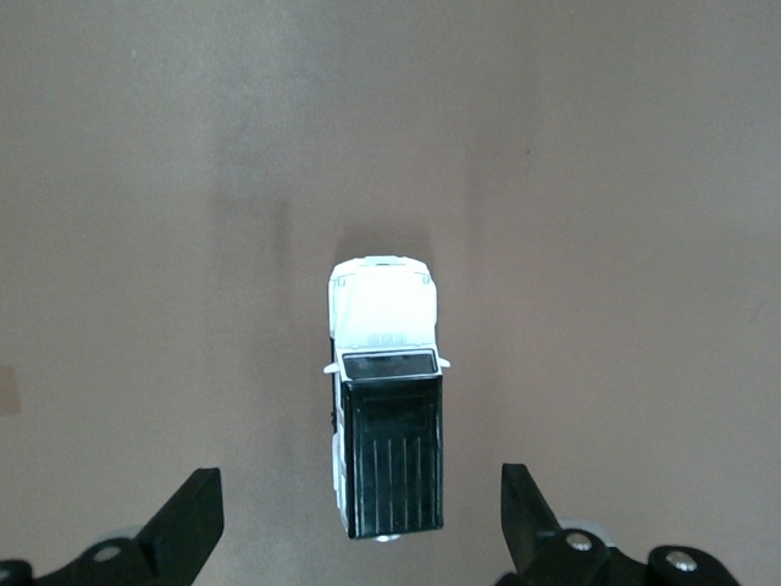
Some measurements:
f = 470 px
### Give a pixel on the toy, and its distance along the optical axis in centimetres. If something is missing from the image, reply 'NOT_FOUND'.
<383, 409>, 19.7 centimeters

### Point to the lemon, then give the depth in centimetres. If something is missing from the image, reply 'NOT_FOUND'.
NOT_FOUND

